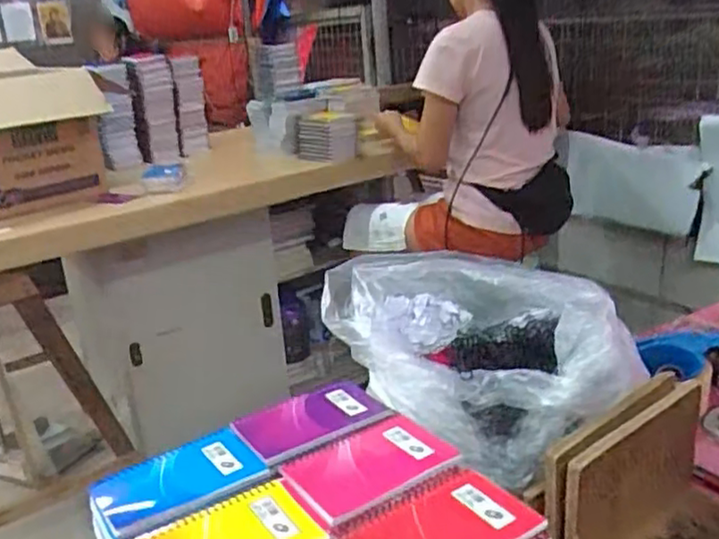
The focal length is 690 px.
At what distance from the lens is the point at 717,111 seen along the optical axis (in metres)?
1.806

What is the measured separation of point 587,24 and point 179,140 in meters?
1.104

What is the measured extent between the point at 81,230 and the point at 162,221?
16.6 cm

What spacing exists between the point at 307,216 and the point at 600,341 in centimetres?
138.5

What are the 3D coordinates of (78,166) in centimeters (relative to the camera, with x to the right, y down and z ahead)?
(-60.8, -22.3, 145.1)

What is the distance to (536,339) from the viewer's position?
74.1cm

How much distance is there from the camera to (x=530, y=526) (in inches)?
19.70

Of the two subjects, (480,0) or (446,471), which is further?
(480,0)

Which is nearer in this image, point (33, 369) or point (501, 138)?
point (501, 138)

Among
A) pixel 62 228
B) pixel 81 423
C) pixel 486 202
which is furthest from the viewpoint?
pixel 81 423

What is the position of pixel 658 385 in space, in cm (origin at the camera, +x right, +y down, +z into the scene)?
(27.0, 10.6, 64.3)

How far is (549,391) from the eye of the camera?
0.615 metres

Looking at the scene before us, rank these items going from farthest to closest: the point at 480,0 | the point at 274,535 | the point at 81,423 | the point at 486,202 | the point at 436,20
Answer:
the point at 436,20 → the point at 81,423 → the point at 480,0 → the point at 486,202 → the point at 274,535

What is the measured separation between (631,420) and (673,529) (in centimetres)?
12.0

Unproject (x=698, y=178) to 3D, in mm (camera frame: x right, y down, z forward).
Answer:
(855, -229, 1797)

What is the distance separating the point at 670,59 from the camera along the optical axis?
183.0 centimetres

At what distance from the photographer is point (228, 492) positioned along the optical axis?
1.810 feet

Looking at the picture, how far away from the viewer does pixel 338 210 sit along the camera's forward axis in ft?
6.392

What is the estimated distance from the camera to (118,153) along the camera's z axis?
1806 millimetres

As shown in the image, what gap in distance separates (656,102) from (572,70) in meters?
0.240

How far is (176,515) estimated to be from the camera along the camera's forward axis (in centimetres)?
52.6

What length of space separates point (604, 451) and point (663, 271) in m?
1.516

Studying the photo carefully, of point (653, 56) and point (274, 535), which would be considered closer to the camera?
point (274, 535)
